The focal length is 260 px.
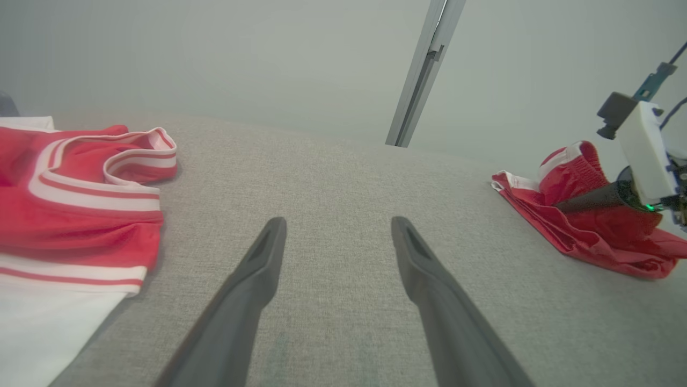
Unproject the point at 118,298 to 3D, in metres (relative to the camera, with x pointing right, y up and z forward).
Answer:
(-0.119, -0.059, 0.137)

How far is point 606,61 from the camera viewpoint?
0.620m

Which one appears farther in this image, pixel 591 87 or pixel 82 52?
pixel 591 87

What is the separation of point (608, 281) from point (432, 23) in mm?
549

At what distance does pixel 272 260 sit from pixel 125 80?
0.647m

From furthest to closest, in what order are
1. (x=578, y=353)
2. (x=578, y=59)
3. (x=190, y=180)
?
1. (x=578, y=59)
2. (x=190, y=180)
3. (x=578, y=353)

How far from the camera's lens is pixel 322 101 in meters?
0.617

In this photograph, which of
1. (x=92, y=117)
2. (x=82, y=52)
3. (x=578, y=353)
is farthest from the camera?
(x=82, y=52)

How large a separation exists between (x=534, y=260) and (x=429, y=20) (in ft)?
1.736

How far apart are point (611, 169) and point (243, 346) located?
3.753 ft

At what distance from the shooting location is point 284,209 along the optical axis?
0.229 metres

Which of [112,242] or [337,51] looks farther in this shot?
[337,51]

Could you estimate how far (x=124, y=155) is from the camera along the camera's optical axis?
19.4 centimetres

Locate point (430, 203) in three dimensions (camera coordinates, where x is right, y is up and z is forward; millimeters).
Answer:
(93, -17, 280)

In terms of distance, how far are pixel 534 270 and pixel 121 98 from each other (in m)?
0.745

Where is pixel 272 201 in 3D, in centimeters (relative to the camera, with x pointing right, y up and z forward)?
(-6.1, -1.2, 23.5)

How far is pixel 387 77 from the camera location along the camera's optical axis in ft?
1.993

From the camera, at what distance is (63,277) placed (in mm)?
136

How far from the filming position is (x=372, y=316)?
0.168m

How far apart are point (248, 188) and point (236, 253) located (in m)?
0.076

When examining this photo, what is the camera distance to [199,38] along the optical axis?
50.5 cm

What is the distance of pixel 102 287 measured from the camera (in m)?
0.138

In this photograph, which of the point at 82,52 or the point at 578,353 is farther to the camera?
the point at 82,52
